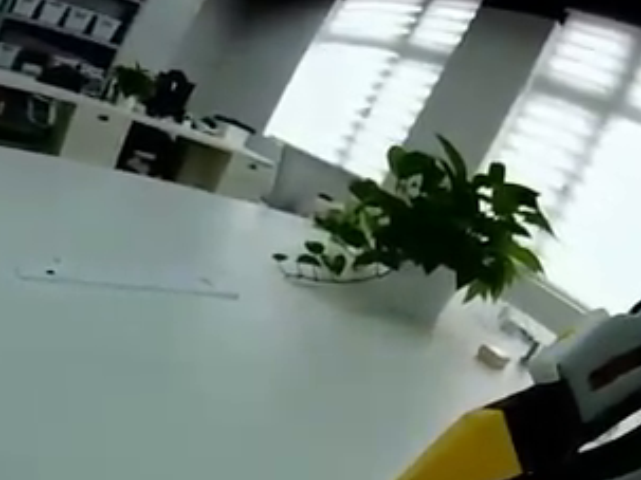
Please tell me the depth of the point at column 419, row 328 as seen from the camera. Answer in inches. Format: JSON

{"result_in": 33.1}

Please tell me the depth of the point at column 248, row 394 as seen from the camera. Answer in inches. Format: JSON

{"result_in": 15.0}

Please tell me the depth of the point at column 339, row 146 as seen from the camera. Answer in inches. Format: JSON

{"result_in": 145.9}

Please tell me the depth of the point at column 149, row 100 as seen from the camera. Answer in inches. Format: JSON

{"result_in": 128.4}

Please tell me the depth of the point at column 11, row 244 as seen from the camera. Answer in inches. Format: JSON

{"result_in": 17.1}

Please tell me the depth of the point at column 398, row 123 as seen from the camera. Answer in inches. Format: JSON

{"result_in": 131.3}

